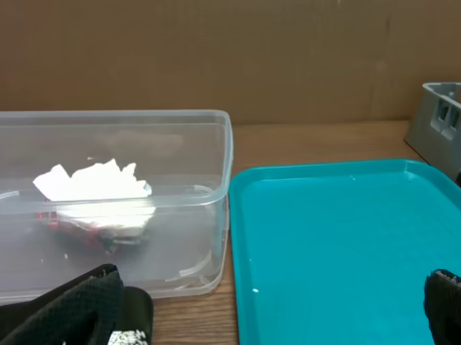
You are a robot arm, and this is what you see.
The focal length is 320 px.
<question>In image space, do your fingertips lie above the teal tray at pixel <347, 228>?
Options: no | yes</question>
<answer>no</answer>
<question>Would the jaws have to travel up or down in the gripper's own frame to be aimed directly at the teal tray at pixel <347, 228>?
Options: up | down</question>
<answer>down</answer>
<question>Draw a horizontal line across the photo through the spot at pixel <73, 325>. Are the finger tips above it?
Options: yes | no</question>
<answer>yes</answer>
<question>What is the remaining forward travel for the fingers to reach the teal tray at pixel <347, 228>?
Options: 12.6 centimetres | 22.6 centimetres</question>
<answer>22.6 centimetres</answer>
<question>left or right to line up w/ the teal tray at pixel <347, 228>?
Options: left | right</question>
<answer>right</answer>
